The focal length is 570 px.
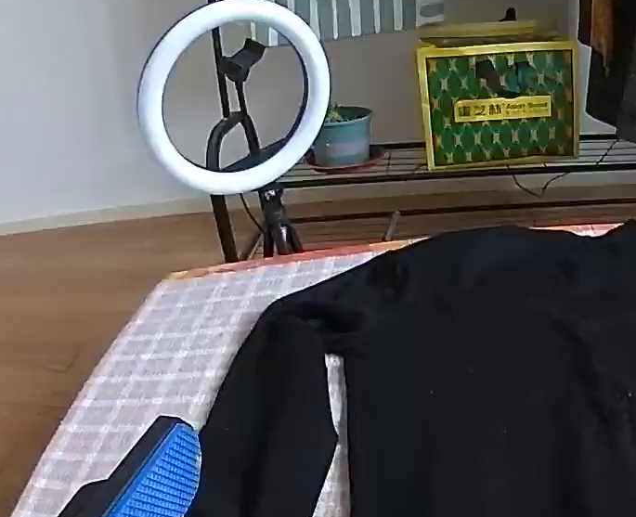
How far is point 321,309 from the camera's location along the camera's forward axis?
575mm

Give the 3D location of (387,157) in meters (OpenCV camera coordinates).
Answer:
(0.151, -0.224, 1.258)

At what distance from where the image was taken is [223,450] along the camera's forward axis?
17.59 inches

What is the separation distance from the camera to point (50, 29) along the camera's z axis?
5.122ft

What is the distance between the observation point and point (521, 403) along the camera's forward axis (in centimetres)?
41.4

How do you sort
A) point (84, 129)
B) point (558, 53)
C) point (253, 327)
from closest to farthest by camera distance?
1. point (253, 327)
2. point (558, 53)
3. point (84, 129)

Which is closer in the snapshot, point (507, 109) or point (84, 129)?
point (507, 109)

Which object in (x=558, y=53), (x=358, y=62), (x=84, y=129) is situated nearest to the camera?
(x=558, y=53)

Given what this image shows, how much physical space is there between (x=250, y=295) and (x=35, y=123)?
1452 mm

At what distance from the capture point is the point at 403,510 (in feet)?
1.17

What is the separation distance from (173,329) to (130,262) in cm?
99.0

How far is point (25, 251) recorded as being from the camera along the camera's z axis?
175.2 centimetres

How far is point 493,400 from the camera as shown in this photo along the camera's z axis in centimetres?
42.2

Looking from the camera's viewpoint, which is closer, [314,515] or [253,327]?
[314,515]

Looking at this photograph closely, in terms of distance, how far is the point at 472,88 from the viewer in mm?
1045

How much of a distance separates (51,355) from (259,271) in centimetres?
75.9

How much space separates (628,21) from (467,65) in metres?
0.34

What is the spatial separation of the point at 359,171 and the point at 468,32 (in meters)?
0.38

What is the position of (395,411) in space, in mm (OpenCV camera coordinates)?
(59, 121, 441)

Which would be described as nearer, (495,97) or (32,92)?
(495,97)

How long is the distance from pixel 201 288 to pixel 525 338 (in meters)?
0.39

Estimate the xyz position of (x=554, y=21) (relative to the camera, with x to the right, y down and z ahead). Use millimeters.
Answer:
(502, -529, 1119)

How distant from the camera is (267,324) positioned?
57.6cm
